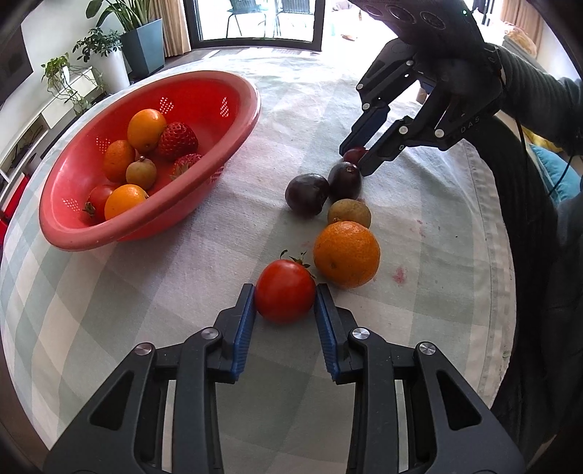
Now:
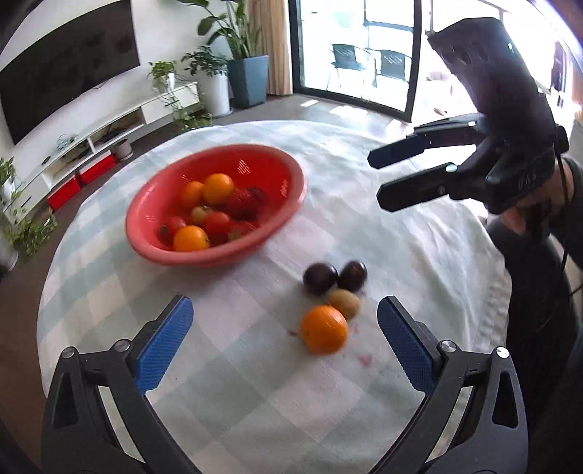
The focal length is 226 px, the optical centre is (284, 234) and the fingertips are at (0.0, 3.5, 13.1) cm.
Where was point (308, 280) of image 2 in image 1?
[295, 201]
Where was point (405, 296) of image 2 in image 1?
[404, 194]
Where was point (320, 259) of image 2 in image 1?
[295, 174]
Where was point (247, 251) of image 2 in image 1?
[201, 190]
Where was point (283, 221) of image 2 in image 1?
[237, 138]
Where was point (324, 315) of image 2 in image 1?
[345, 233]
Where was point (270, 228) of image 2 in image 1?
[222, 148]
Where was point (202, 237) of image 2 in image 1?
[138, 193]
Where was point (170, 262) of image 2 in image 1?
[103, 237]
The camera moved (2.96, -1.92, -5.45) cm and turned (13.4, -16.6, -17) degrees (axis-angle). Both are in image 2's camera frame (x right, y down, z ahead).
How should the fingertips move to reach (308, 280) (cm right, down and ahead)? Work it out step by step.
In image 1: (295, 201)
Lens distortion: small
Corrected for the turn = (295, 201) rotated by (-13.4, 16.6, 17) degrees = (364, 268)
Parallax in x = 364 - 308 = 56 px
Pixels from centre = 364 - 284 = 80 px
Depth = (focal length * move right - pixels from centre * move ahead) / parallax = (226 * 2.96 - 80 * (-5.45)) / 56 = (668.96 - (-436)) / 56 = 1104.96 / 56 = 19.7 cm
Right of the camera = (x - centre x) * depth / focal length = (308 - 284) * 19.7 / 226 = 2.1 cm
Down from the camera = (y - centre y) * depth / focal length = (280 - 234) * 19.7 / 226 = 4.0 cm
From the fingertips = (right, down, depth) - fingertips = (2.1, 4.0, 19.7) - (0.0, 3.5, 13.1) = (2.1, 0.5, 6.6) cm
Between the fingers? no
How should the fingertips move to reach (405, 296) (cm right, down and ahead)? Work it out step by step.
In image 1: (404, 194)
Lens distortion: noticeable, but triangulation still works here
Corrected for the turn = (404, 194) rotated by (-13.4, 16.6, 17) degrees = (507, 301)
Parallax in x = 507 - 405 = 102 px
Pixels from centre = 507 - 284 = 223 px
Depth = (focal length * move right - pixels from centre * move ahead) / parallax = (226 * 2.96 - 223 * (-5.45)) / 102 = (668.96 - (-1215.35)) / 102 = 1884.31 / 102 = 18.5 cm
Right of the camera: about 11.4 cm
Down from the camera: about 5.8 cm
From the fingertips = (right, down, depth) - fingertips = (11.4, 5.8, 18.5) - (0.0, 3.5, 13.1) = (11.4, 2.3, 5.4) cm
Between the fingers? no
